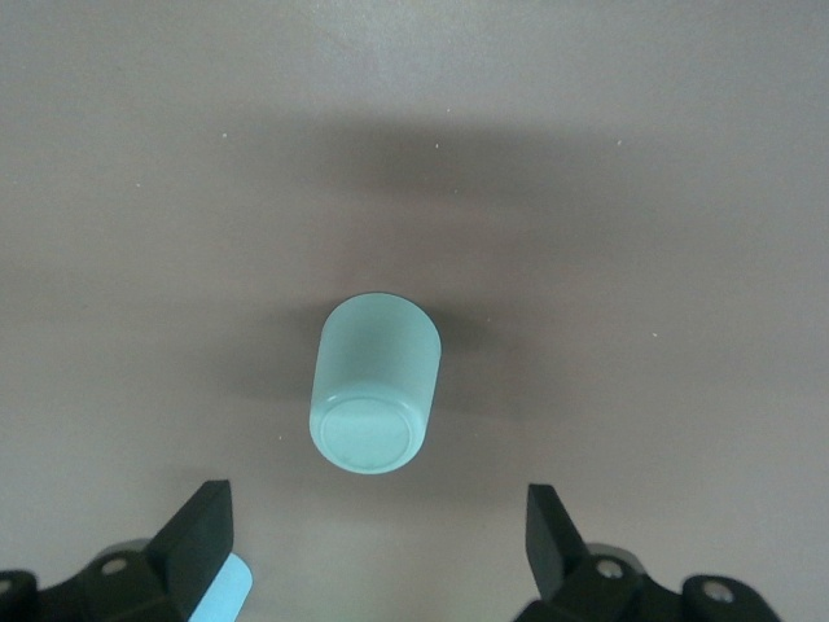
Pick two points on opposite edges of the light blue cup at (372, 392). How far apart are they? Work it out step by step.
True size ≈ 10.2 cm
Endpoints: (358, 471), (390, 294)
Size in pixels = √((390 − 358)² + (471 − 294)²) = 180 px
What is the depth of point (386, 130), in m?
0.26
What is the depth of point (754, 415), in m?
0.33
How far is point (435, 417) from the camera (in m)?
0.34
